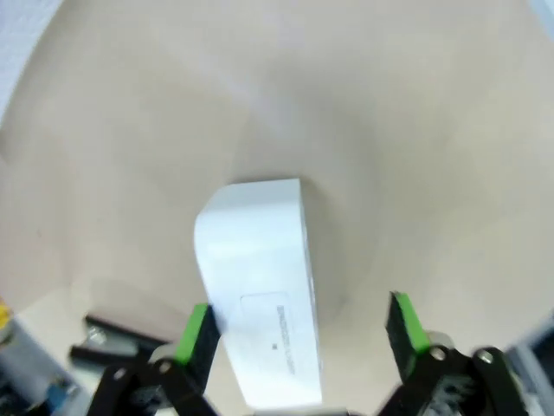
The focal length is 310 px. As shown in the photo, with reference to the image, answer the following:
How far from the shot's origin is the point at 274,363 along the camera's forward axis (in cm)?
15.0

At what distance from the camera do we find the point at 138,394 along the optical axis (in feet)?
0.273

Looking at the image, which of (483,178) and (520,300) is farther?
(520,300)

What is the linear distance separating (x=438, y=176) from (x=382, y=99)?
0.195 ft

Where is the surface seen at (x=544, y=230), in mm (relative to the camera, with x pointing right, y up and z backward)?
(204, -6, -183)

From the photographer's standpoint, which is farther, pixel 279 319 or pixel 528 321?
pixel 528 321

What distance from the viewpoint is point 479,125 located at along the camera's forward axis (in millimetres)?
161

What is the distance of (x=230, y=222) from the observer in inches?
5.09

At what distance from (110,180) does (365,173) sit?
6.75 inches

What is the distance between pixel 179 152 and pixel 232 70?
6.0 centimetres

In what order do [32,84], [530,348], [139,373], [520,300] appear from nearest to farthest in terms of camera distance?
1. [139,373]
2. [32,84]
3. [520,300]
4. [530,348]

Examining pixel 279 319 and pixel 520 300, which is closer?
pixel 279 319

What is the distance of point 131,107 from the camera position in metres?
0.174

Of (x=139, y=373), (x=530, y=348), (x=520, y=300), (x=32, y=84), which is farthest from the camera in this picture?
(x=530, y=348)

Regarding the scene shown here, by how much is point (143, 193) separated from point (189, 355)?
133mm

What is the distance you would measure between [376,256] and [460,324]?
10.7cm

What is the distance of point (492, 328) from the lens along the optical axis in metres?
0.223

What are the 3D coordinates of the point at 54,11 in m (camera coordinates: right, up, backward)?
(-0.167, 0.155, -0.143)

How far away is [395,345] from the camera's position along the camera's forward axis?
121 mm

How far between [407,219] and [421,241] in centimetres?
2.0

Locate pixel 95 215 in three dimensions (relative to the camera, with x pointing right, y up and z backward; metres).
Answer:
(-0.142, 0.006, -0.207)

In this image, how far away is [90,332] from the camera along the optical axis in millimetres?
255

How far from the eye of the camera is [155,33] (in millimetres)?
154
